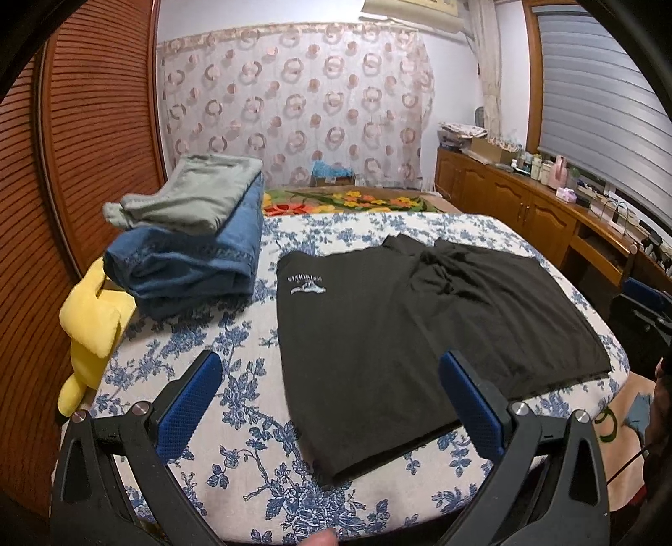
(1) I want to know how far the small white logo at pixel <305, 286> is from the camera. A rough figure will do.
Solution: 287mm
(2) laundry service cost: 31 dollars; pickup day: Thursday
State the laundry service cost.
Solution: The laundry service cost is 31 dollars.
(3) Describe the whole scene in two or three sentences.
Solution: A dark garment with a small white logo lies flat on a table covered in a blue floral cloth, with folded grey-green and blue denim clothes stacked to its left. A yellow plush-looking item sits beside the table near a reddish-brown slatted panel, and two black gripper arms with blue pads reach in from the bottom. Behind are a patterned curtain, a wooden cabinet with assorted items on top, and a window with closed grey blinds.
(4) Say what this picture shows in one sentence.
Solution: A pair of dark shorts is spread out on a table with a blue-and-white floral cloth, next to a stack of folded clothes, with two blue-padded gripper arms in the foreground.
